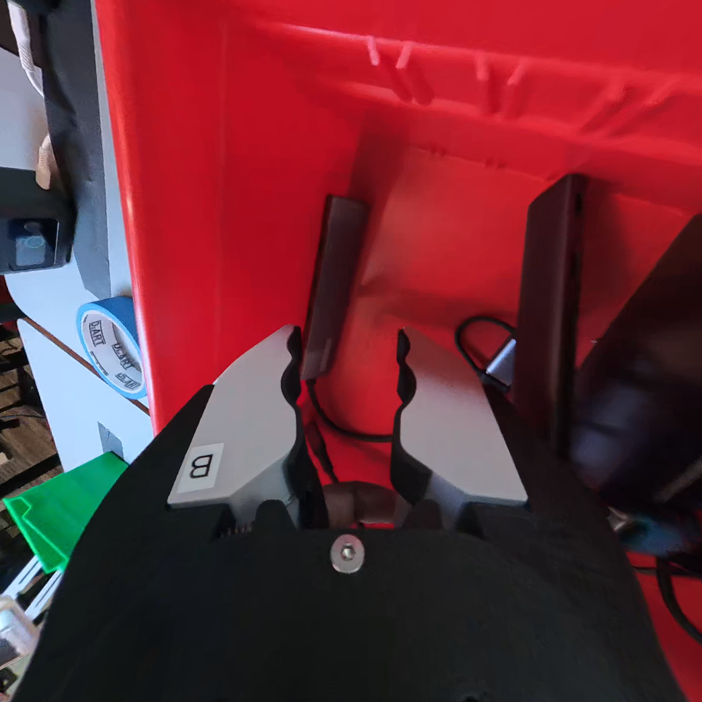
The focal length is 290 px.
**Question:** Quick one: depth of the slim dark grey hub at x=336, y=280, in centimetres? Return JSON.
**Answer:** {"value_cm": 15.7}

**Question:** Could you work out the distance between the slim dark grey hub at x=336, y=280 and the blue tape roll at x=109, y=346, in centimetres? Return JSON.
**Answer:** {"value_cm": 27.4}

**Question:** Tell me how far into the scene the blue tape roll at x=109, y=346 sits, measured from the camera. Use centimetres. Return JSON.
**Answer:** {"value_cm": 29.6}

**Question:** Is it more than 30 centimetres from the camera to the silver plug at x=501, y=361? Return JSON.
**Answer:** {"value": false}

